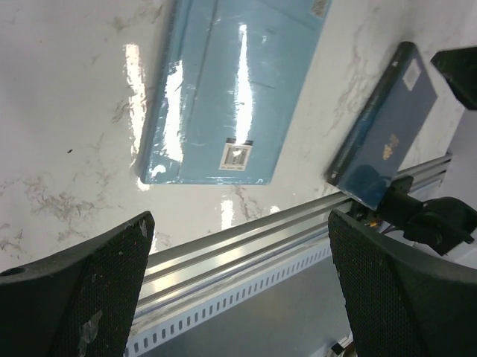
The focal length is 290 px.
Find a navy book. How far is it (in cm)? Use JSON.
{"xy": [363, 169], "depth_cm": 41.9}
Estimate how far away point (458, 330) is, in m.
0.060
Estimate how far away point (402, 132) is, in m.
0.449
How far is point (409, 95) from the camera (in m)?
0.420
